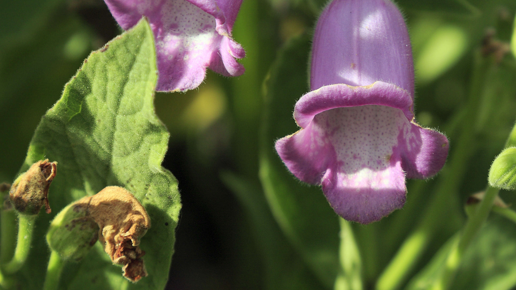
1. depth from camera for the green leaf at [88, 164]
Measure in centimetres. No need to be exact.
22
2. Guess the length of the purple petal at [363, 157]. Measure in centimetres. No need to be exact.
3
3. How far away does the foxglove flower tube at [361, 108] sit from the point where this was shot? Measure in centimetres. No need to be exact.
23
